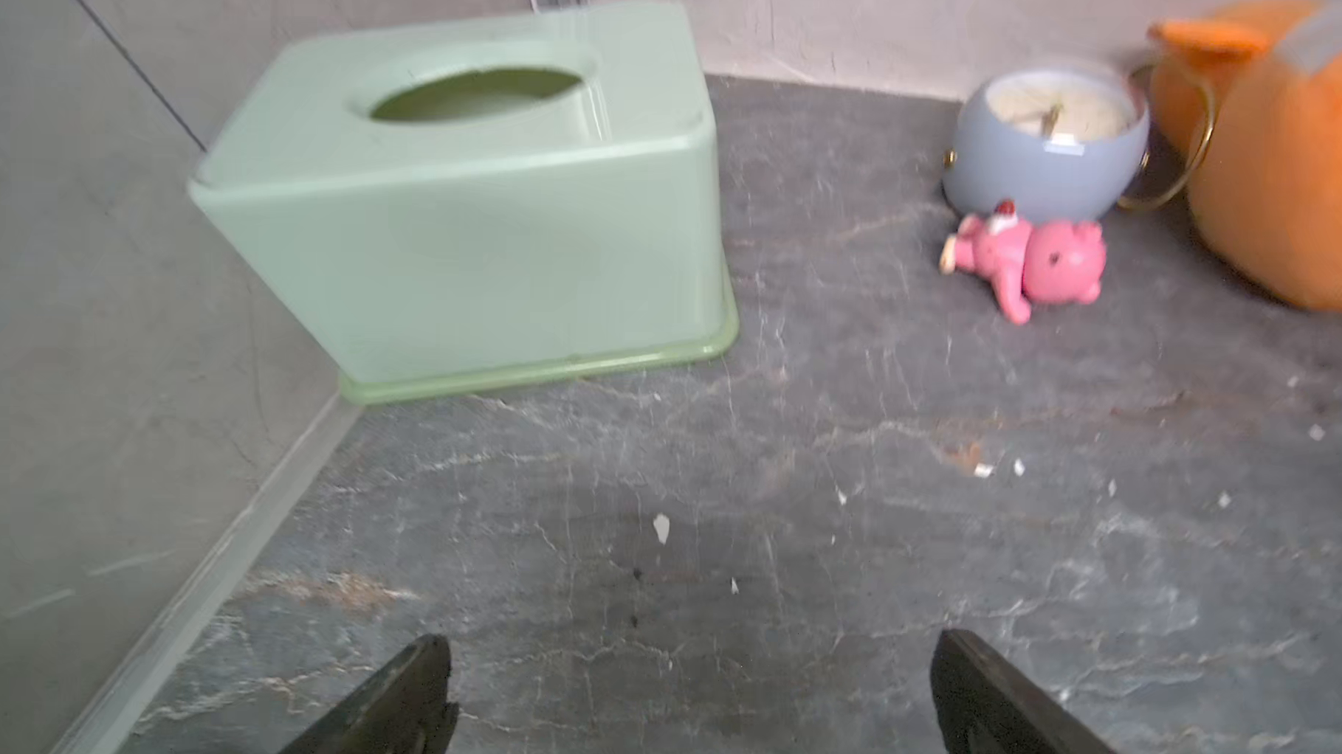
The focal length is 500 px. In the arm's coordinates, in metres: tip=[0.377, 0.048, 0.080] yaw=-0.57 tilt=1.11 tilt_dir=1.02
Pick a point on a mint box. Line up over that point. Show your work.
Mint box: at (478, 215)
Where the gripper would land: (703, 719)
Error right in the image ≈ -0.075 m
Error up in the image ≈ 0.136 m
Image right, in the arm's axes = (cos(yaw), sin(yaw)) = (cos(-0.57), sin(-0.57)) = (0.842, -0.540)
Image up, in the arm's axes = (-sin(yaw), cos(yaw)) = (0.540, 0.842)
Move = error right × image right + error up × image up = -0.075 × (0.842, -0.540) + 0.136 × (0.540, 0.842) = (0.010, 0.155) m
Target = tip + move = (0.377, 0.048) + (0.010, 0.155) = (0.387, 0.203) m
Distance to move = √(0.010² + 0.155²) = 0.155 m
Already lined up (within 0.02 m)? 0.155 ≥ 0.02, so no
